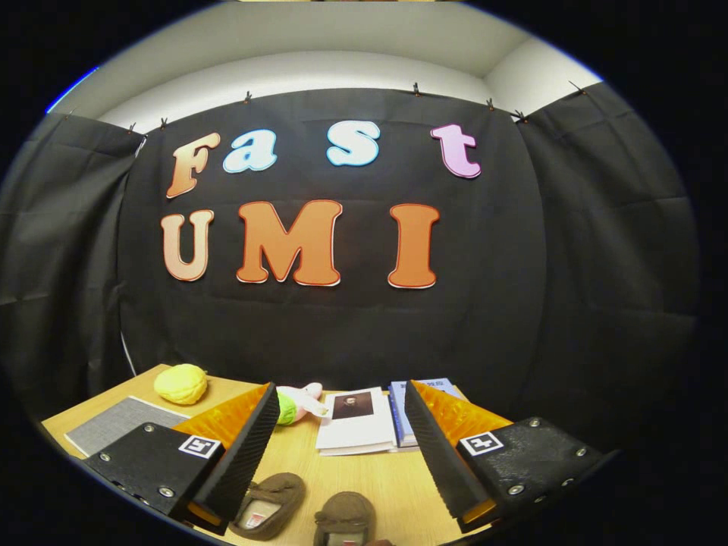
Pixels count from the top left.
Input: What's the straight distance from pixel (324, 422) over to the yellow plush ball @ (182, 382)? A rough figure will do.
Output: 421 millimeters
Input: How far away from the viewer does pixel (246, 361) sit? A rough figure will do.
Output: 810 millimeters
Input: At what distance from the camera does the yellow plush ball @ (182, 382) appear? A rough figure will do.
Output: 493 millimeters
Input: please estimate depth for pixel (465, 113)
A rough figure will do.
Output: 785 millimeters
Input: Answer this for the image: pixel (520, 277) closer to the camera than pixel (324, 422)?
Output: no
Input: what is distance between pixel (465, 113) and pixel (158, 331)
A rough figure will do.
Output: 1767 millimeters
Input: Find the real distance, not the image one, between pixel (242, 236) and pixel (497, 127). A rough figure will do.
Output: 1179 millimeters
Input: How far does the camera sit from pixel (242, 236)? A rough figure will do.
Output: 800 millimeters
